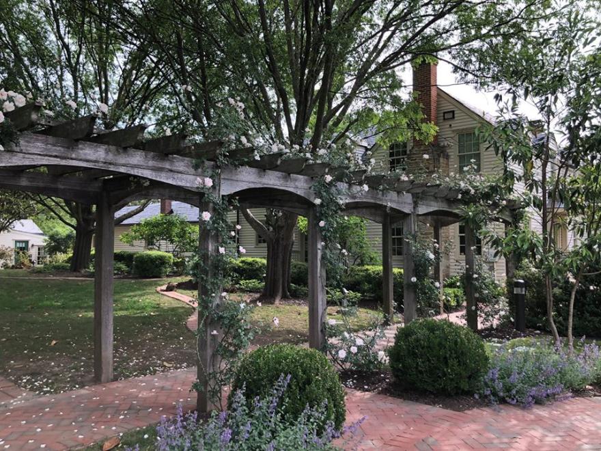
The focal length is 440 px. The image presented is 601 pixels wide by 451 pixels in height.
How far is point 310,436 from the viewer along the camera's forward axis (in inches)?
111

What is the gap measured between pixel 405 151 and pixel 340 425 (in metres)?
13.5

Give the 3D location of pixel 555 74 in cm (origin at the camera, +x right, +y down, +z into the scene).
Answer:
(323, -192, 559)

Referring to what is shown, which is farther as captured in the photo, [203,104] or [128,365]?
[203,104]

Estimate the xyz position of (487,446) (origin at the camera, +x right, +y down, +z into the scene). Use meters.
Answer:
(1.45, 1.71, 3.42)

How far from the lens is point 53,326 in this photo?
8445mm

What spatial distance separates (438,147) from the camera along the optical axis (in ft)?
46.2

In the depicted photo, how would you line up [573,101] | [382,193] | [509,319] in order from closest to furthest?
[573,101] → [382,193] → [509,319]

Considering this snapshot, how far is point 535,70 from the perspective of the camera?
5727 millimetres

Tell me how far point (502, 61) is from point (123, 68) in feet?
30.5

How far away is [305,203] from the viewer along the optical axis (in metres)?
5.89

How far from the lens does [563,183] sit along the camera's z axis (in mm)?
5738

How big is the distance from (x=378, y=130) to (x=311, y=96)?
305 centimetres

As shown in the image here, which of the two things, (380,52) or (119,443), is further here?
(380,52)

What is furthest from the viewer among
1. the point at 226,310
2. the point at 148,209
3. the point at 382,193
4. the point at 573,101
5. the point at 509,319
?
the point at 148,209

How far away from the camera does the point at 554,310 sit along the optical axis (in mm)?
8086

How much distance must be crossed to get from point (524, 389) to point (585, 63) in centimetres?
396

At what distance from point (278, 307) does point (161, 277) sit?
26.0 feet

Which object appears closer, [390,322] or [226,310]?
[226,310]

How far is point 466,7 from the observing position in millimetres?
8641

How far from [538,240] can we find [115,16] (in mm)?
8637

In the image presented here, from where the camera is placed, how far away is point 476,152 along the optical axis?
14.3m

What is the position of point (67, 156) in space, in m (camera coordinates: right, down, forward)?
(-1.82, -0.54, 3.44)
